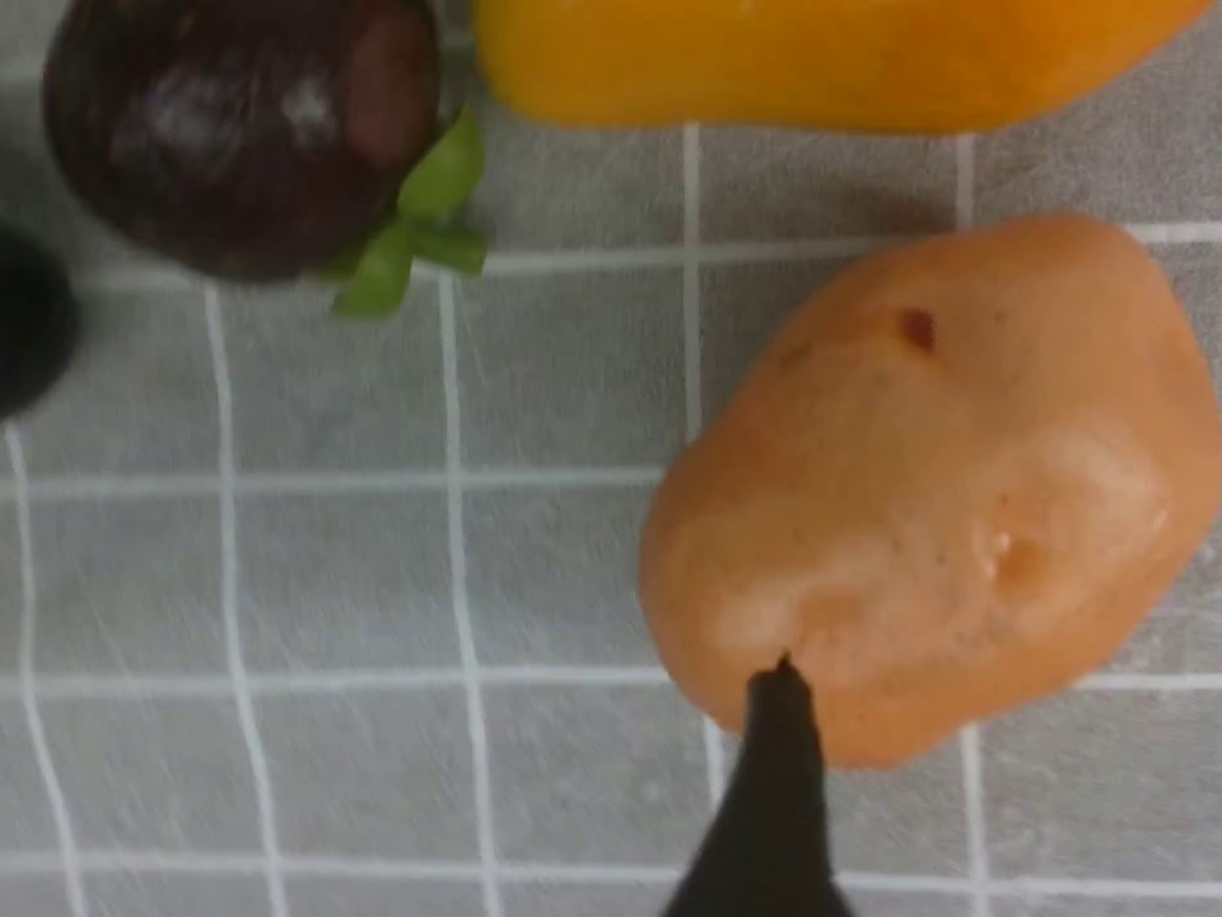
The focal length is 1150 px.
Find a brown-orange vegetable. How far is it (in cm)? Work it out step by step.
Position in the image: (940, 498)
Edge pixels: (649, 621), (1204, 361)
Apparent size = √((1204 - 649)² + (621 - 361)²) = 613 px
Real size ≈ 8.8 cm
Distance from the camera = focal length × real size / apparent size = 1150 × 8.8 / 613 = 16.5 cm
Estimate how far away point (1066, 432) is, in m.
0.152
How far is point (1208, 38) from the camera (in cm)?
19.5
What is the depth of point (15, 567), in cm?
25.0
